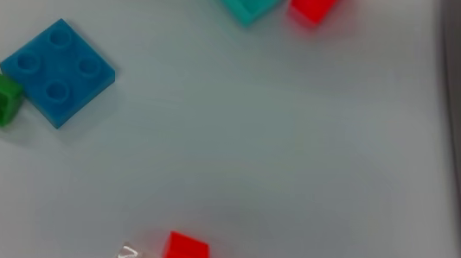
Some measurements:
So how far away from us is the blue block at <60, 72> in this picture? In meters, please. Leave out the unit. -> 0.202
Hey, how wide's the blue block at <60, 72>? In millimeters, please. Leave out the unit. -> 31
